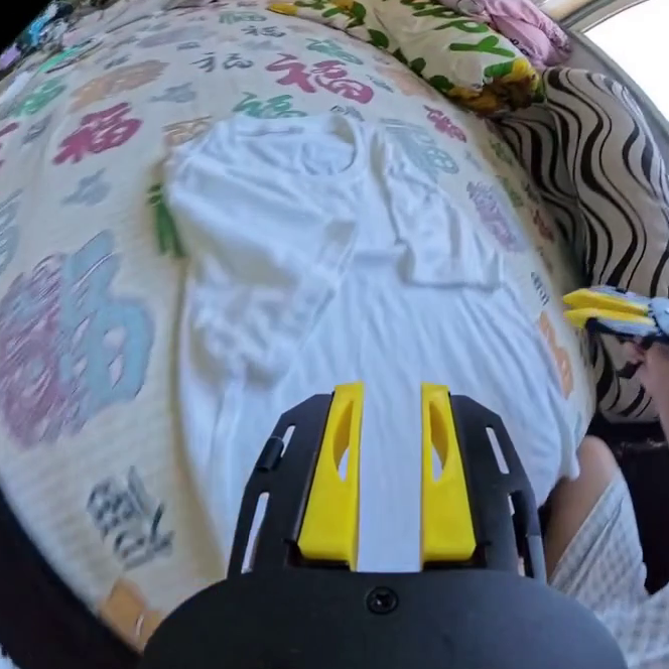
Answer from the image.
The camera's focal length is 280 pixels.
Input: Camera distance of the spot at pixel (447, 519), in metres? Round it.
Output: 0.06 metres
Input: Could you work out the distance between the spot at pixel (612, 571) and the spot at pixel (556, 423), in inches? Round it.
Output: 13 inches
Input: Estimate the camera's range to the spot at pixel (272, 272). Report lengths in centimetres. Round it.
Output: 30 centimetres
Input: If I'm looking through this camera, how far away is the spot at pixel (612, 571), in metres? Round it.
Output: 0.22 metres
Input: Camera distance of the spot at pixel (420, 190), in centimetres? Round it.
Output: 44 centimetres
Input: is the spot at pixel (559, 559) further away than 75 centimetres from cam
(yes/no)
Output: no
